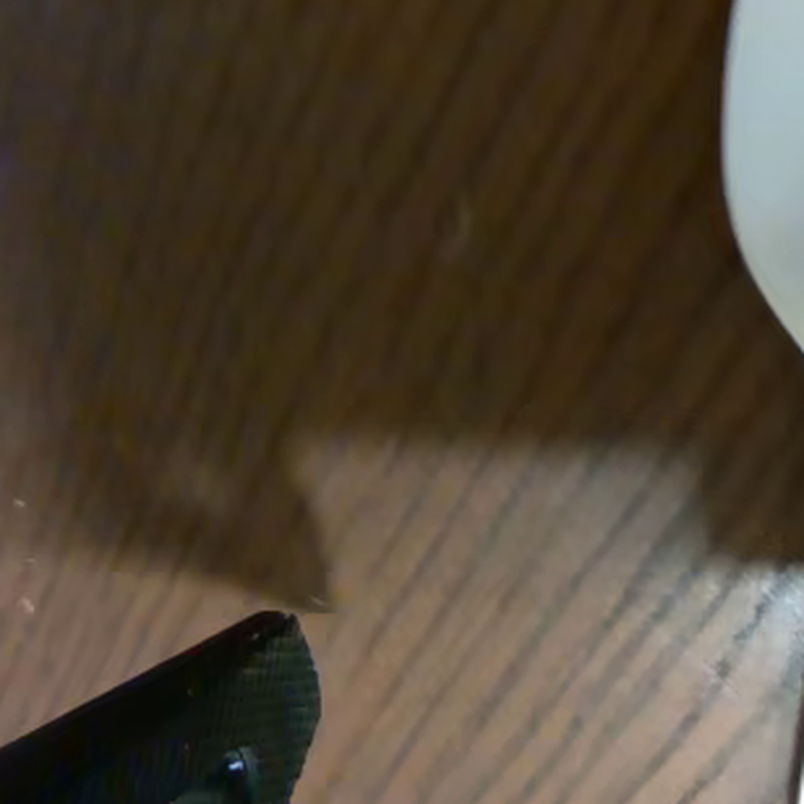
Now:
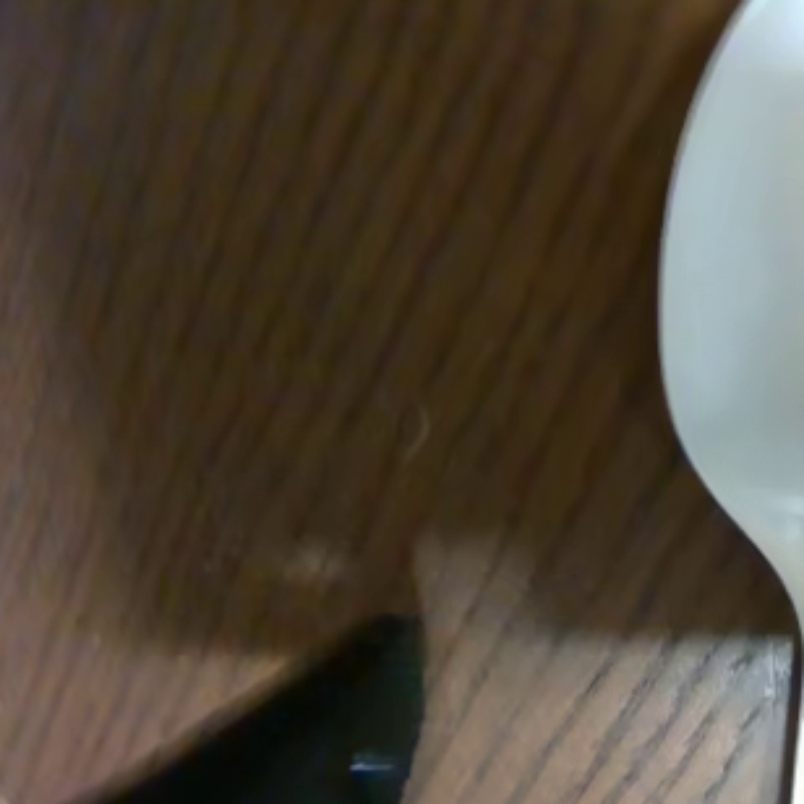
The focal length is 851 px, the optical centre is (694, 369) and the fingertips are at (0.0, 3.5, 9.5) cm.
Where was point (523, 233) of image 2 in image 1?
[580, 5]
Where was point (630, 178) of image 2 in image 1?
out of view
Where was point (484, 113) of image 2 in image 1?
out of view
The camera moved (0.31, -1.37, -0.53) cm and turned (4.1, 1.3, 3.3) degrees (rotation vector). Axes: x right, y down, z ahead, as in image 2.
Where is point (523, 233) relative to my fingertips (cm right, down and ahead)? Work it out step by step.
Match in image 1: (580, 5)
Lens distortion: small
Without the rotation = (580, 5) rotated by (-4.1, -1.3, -3.3) degrees = (545, 81)
Shift in y = 81 − 233 = -152 px
Pixels from centre = 81 − 369 = -288 px
Depth = (focal length × move down − pixels from centre × move ahead) ÷ shift = (851 × (-1.37) − (-288) × (-0.53)) ÷ (-152) = (-1165.87 − 152.64) ÷ (-152) = -1318.51 ÷ (-152) = 8.7 cm
Right of the camera = (x − centre x) × depth ÷ focal length = (523 − 694) × 8.7 ÷ 851 = -1.7 cm
Down from the camera = (y − centre y) × depth ÷ focal length = (233 − 369) × 8.7 ÷ 851 = -1.4 cm
From the fingertips = (right, down, depth) − fingertips = (-1.7, -1.4, 8.7) − (0.0, 3.5, 9.5) = (-1.7, -4.9, -0.8) cm
Between the fingers? no
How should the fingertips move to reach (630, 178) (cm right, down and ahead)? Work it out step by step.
Match in image 1: out of view, so can't triangulate
Depth ≈ 8.4 cm
Right of the camera = (x − centre x) × depth ÷ focal length = (630 − 694) × 8.4 ÷ 851 = -0.6 cm
Down from the camera = (y − centre y) × depth ÷ focal length = (178 − 369) × 8.4 ÷ 851 = -1.9 cm
From the fingertips = (right, down, depth) − fingertips = (-0.6, -1.9, 8.4) − (0.0, 3.5, 9.5) = (-0.6, -5.4, -1.1) cm
Between the fingers? no
